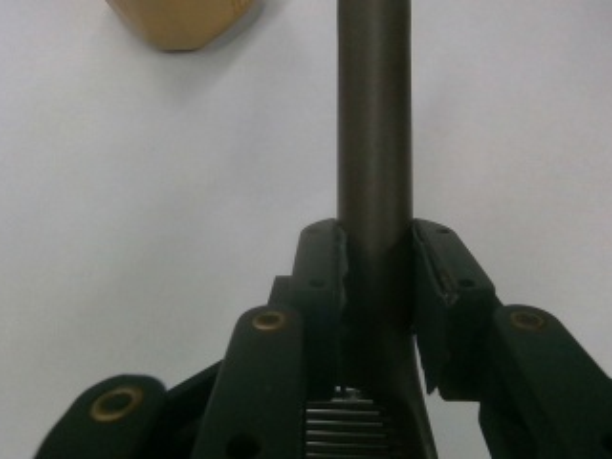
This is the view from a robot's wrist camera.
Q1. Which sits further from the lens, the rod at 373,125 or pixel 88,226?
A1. pixel 88,226

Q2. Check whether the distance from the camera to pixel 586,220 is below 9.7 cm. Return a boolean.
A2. false

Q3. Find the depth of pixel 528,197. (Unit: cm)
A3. 21.2 cm

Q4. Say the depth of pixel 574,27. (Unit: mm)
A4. 244 mm

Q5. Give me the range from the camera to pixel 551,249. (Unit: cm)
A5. 20.4 cm

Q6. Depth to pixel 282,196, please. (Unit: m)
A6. 0.208 m

